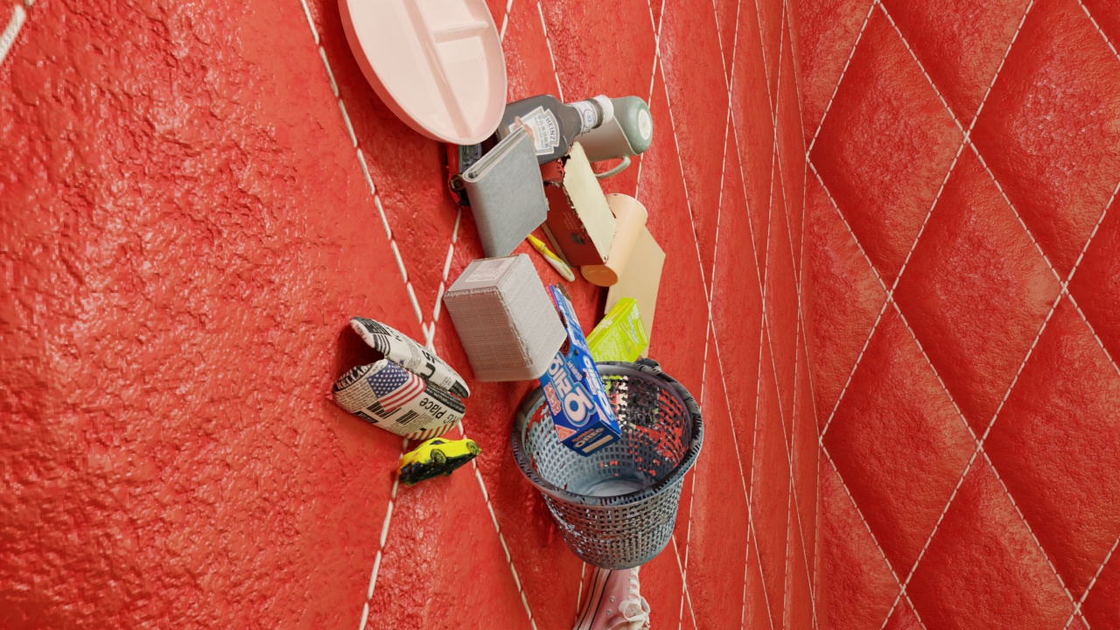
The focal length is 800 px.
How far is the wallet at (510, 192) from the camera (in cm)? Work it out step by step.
Edge pixels: (522, 127), (487, 257)
True size ≈ 15.1 cm
Size in the image = √((522 - 487)² + (257 - 127)²) = 135 px
Distance from the camera = focal length · true size / size in the image = 800 · 15.1 / 135 = 89.5 cm
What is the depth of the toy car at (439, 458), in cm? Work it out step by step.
Edge pixels: (397, 470), (480, 448)
True size ≈ 8.6 cm
Size in the image = √((480 - 397)² + (470 - 448)²) = 86 px
Distance from the camera = focal length · true size / size in the image = 800 · 8.6 / 86 = 80.0 cm
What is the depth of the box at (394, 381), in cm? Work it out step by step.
Edge pixels: (351, 327), (467, 385)
True size ≈ 12.2 cm
Size in the image = √((467 - 351)² + (385 - 327)²) = 130 px
Distance from the camera = focal length · true size / size in the image = 800 · 12.2 / 130 = 75.1 cm
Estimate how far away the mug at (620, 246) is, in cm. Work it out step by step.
Edge pixels: (631, 196), (599, 285)
True size ≈ 13.8 cm
Size in the image = √((631 - 599)² + (285 - 196)²) = 95 px
Distance from the camera = focal length · true size / size in the image = 800 · 13.8 / 95 = 116.2 cm
